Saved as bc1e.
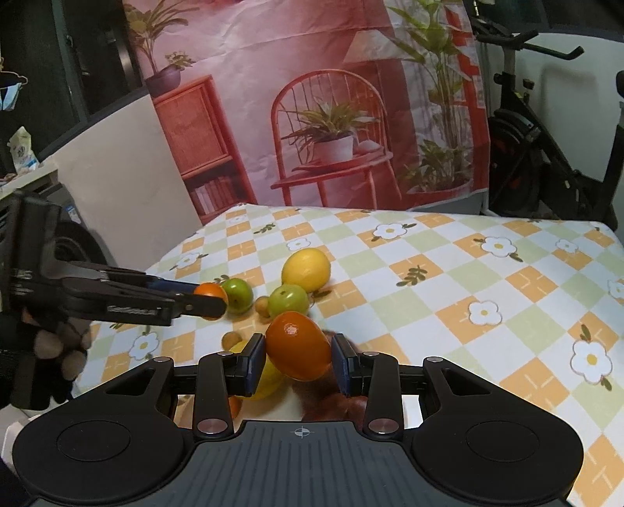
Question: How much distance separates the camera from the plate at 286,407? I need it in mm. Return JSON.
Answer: {"answer_mm": 240}

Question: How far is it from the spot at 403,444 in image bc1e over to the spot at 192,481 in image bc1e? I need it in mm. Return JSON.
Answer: {"answer_mm": 41}

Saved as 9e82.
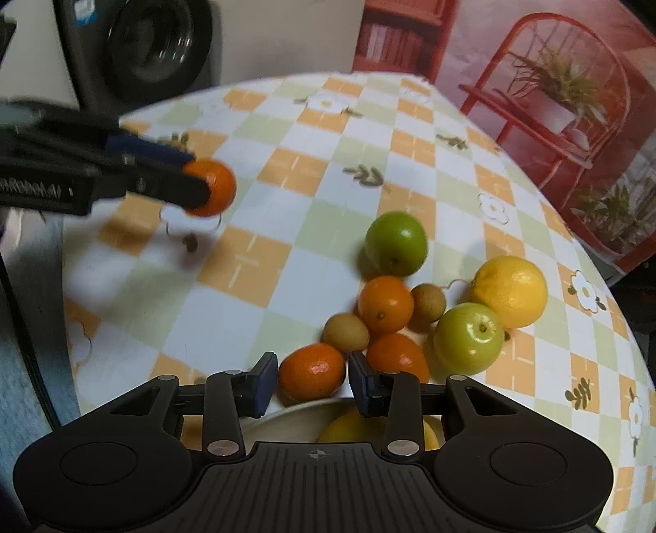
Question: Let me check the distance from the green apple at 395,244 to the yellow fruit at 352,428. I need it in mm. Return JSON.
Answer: {"answer_mm": 120}

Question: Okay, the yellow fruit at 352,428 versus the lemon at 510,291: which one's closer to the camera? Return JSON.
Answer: {"answer": "yellow fruit"}

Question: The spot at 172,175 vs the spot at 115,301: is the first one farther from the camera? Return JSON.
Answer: {"answer": false}

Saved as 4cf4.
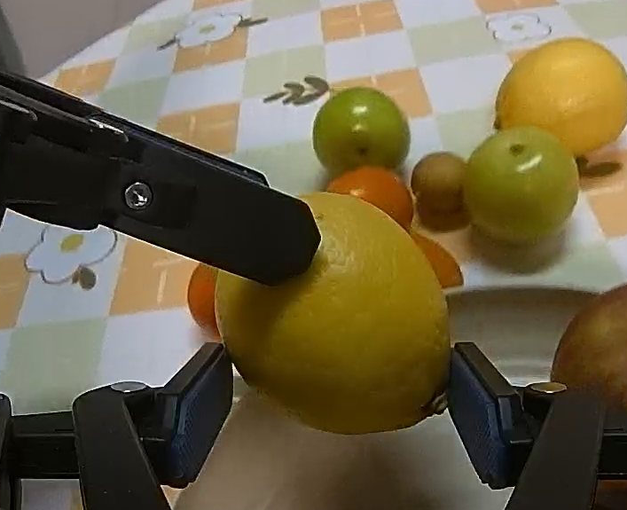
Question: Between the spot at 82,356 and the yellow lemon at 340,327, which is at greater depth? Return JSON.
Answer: {"answer": "spot at 82,356"}

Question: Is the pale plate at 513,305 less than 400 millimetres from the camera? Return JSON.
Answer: {"answer": true}

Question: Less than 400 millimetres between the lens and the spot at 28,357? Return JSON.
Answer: {"answer": true}

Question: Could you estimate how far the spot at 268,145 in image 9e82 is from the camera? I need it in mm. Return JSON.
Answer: {"answer_mm": 284}

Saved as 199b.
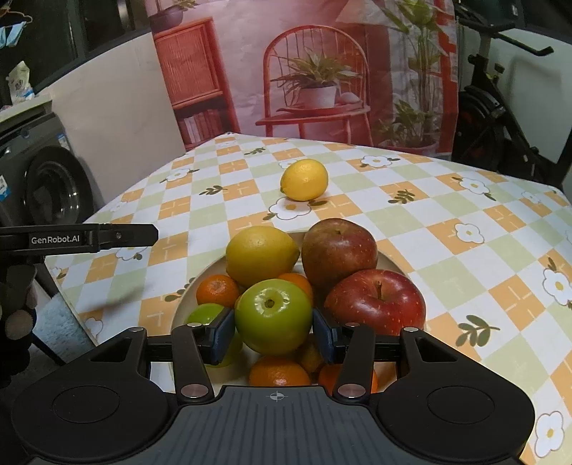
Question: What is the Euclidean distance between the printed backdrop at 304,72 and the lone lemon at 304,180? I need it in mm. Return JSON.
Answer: {"answer_mm": 722}

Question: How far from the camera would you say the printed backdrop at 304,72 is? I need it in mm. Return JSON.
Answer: {"answer_mm": 791}

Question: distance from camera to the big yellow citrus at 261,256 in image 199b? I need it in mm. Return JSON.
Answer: {"answer_mm": 212}

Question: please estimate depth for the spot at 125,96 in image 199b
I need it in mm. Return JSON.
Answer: {"answer_mm": 945}

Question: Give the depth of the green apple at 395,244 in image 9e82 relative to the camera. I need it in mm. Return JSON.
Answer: {"answer_mm": 193}

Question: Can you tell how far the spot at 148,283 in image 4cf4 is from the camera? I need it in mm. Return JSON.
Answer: {"answer_mm": 303}

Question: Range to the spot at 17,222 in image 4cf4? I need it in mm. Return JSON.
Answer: {"answer_mm": 366}

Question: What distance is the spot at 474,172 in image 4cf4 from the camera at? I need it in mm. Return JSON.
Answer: {"answer_mm": 254}

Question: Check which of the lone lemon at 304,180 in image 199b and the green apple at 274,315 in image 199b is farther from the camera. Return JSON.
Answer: {"answer": "lone lemon"}

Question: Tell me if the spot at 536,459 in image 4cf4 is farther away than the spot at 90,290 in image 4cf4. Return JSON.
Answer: {"answer": false}

